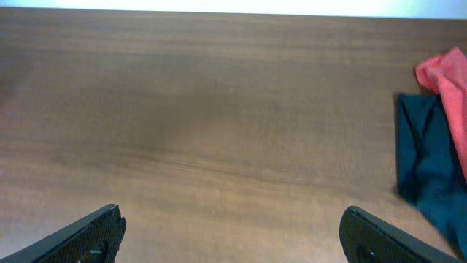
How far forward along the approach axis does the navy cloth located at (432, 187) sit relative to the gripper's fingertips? That'd be 20.3 cm.
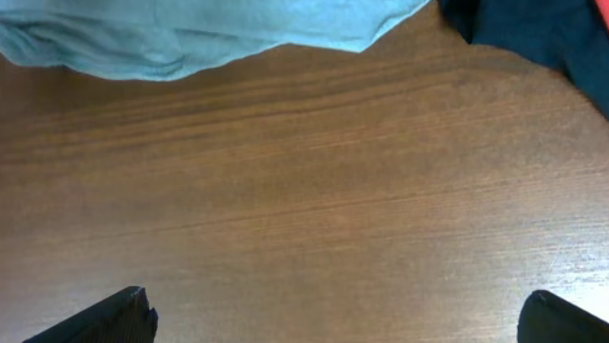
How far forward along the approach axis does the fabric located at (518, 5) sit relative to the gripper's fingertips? That'd be 18.7 cm.
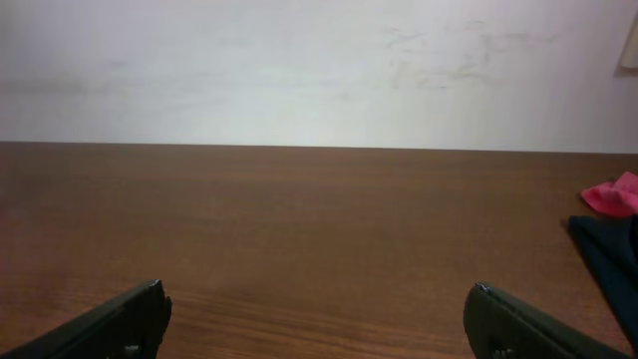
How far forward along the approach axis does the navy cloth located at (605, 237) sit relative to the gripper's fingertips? That'd be 21.4 cm.
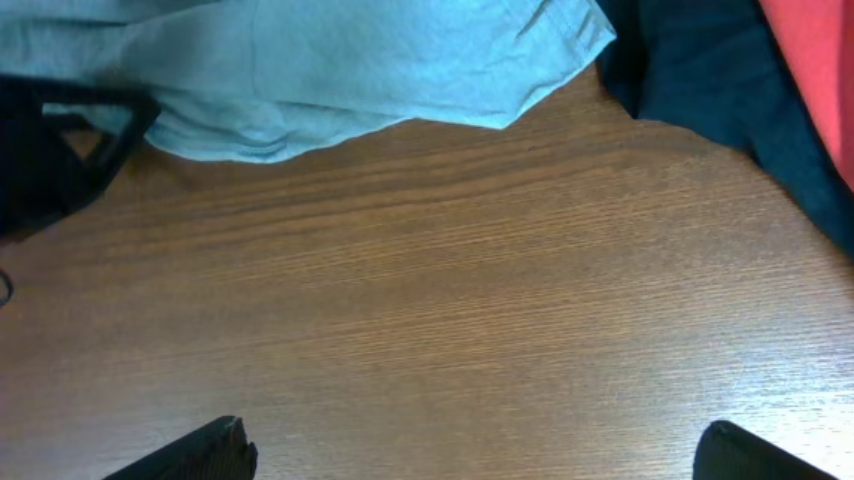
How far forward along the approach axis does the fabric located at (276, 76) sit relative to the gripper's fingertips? That'd be 22.6 cm.
